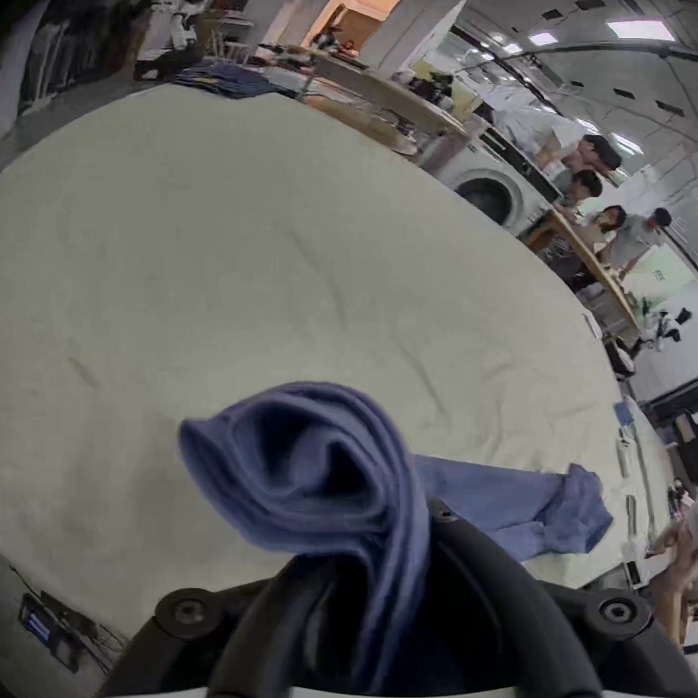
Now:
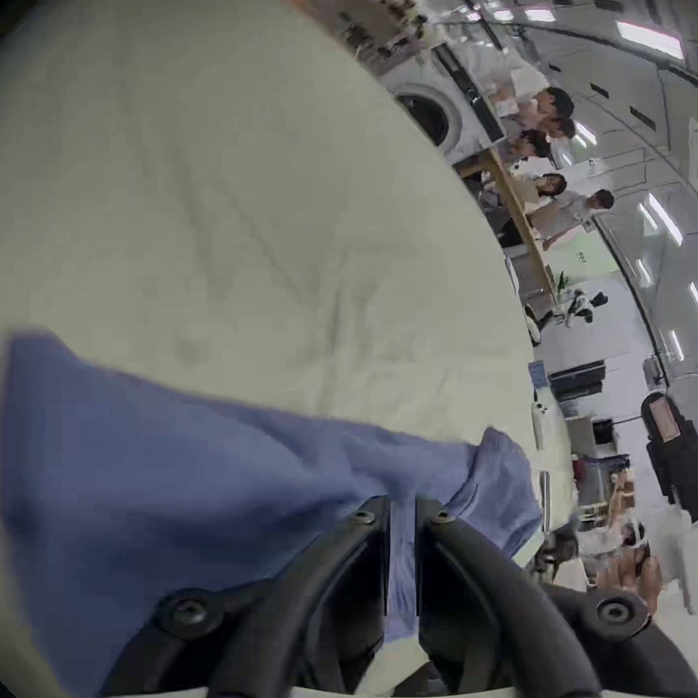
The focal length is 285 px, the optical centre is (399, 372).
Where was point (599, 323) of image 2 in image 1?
[687, 340]
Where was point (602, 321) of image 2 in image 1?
[690, 337]
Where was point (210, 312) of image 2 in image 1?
[446, 427]
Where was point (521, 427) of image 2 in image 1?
[603, 460]
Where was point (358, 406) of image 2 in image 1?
[502, 458]
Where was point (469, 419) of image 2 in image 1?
[560, 459]
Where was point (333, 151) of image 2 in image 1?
[461, 307]
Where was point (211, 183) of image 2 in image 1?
[427, 364]
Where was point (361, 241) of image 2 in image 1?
[489, 368]
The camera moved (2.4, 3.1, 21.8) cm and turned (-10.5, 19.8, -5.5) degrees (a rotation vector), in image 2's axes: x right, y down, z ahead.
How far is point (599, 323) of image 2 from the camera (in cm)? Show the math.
Match in image 1: (687, 340)
Lens distortion: too large to triangulate
Depth ≈ 420.8 cm
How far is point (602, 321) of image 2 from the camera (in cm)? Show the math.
Match in image 1: (690, 337)
Lens distortion: too large to triangulate
Depth ≈ 418.6 cm
